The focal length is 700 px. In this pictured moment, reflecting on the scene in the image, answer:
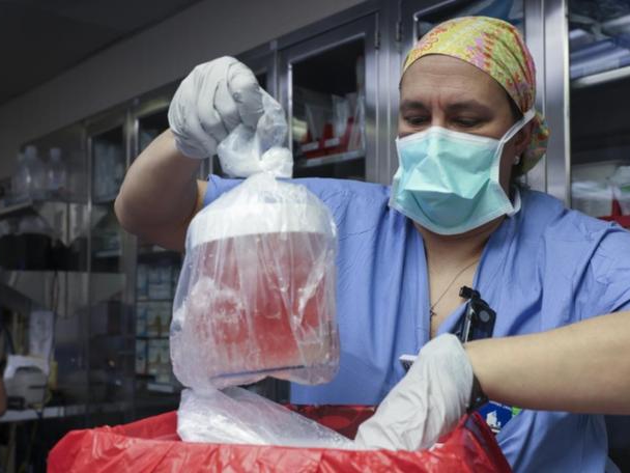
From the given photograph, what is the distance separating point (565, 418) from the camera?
34.0 inches

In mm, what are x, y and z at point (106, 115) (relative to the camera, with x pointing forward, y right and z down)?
(3532, -1039, -602)

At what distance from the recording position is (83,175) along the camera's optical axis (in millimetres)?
3807

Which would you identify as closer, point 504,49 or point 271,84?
point 504,49

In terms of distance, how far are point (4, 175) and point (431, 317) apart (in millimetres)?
4639

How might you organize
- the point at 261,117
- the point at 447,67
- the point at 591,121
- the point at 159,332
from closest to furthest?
the point at 261,117, the point at 447,67, the point at 591,121, the point at 159,332

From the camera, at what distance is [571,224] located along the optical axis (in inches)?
39.6

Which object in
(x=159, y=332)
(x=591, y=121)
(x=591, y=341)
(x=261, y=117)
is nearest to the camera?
(x=591, y=341)

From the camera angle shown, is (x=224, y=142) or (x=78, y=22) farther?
(x=78, y=22)

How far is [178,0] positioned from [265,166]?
2.80 meters

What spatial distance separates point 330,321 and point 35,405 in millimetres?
3306

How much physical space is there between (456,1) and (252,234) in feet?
4.96

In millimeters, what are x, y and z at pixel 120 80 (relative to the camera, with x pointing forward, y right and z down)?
(3911, -1071, -861)

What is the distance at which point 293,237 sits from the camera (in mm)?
696

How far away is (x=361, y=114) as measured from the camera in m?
2.43

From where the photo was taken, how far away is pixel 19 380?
3.59 metres

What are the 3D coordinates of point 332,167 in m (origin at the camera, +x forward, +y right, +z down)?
(2.52, 0.06, -0.25)

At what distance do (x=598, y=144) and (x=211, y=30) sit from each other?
200cm

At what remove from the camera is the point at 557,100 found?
1729 millimetres

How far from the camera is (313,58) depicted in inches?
97.6

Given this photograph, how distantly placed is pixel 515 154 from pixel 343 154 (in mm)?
1217

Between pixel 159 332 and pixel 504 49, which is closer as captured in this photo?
pixel 504 49

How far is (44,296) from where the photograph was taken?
12.8ft
